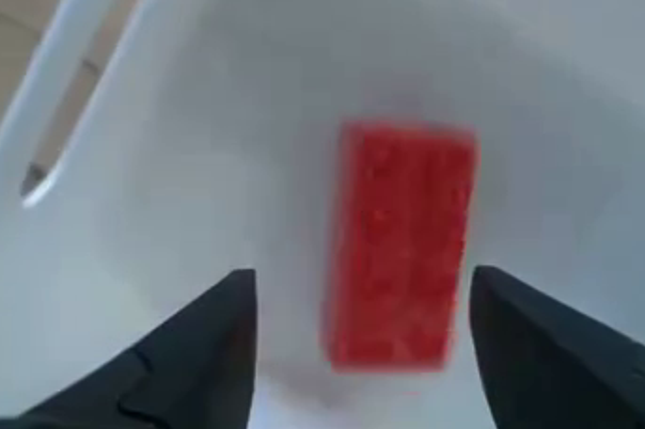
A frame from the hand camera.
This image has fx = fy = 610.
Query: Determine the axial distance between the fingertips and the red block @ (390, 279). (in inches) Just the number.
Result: 1.6
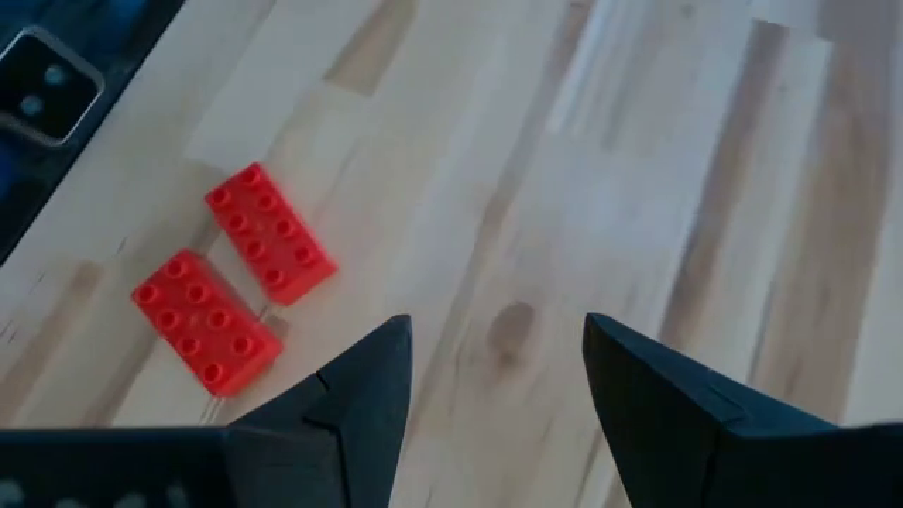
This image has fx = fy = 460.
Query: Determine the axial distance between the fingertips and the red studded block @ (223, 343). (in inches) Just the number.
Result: 3.0
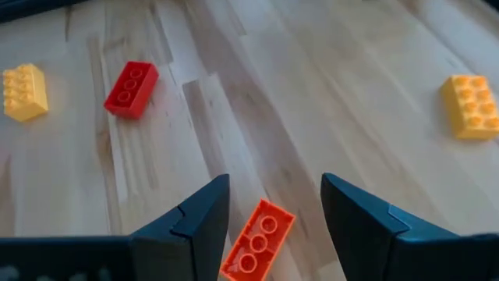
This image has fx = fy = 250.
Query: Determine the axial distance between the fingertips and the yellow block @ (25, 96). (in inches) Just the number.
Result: 7.0
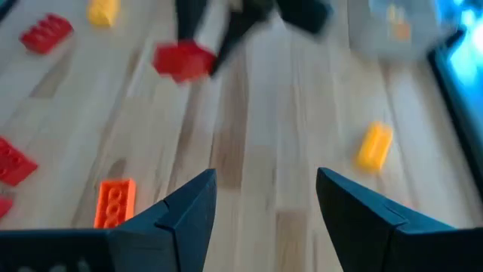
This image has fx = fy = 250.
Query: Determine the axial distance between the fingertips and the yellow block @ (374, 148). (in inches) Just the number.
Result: 8.0
